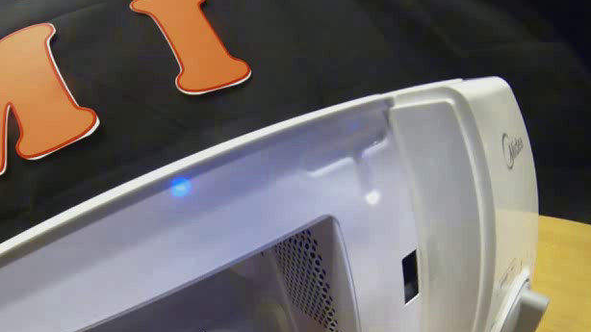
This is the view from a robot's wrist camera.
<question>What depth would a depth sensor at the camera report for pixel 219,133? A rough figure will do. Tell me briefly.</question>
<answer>Looks like 54 cm.</answer>
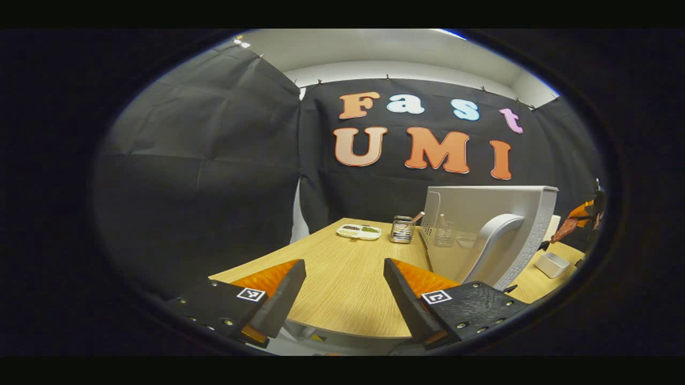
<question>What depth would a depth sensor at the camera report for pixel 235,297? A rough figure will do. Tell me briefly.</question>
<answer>Looks like 6 cm.</answer>
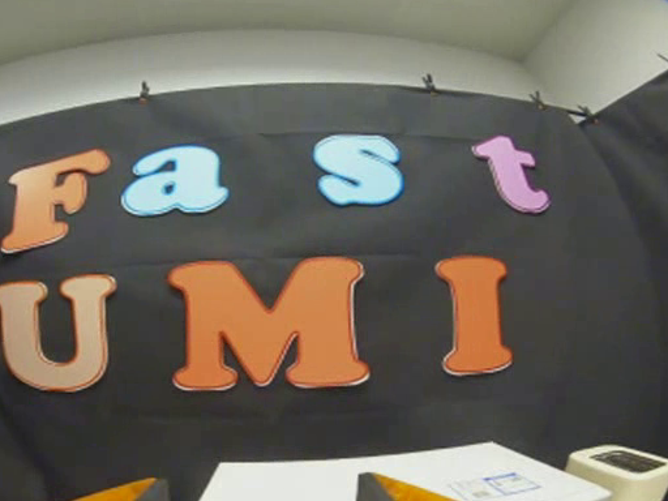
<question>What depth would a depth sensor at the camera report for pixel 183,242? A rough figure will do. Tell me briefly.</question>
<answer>Looks like 81 cm.</answer>
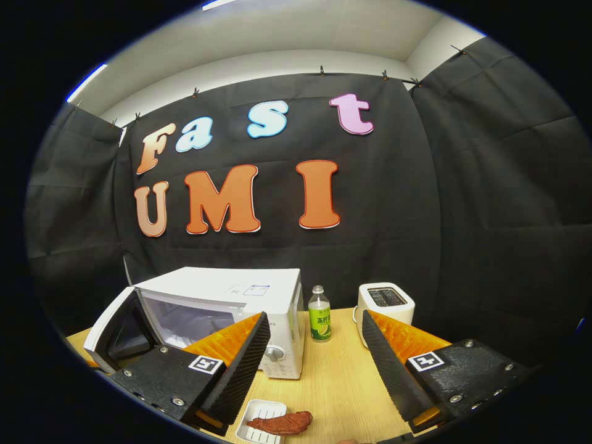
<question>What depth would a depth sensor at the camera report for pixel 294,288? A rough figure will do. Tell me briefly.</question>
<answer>Looks like 41 cm.</answer>
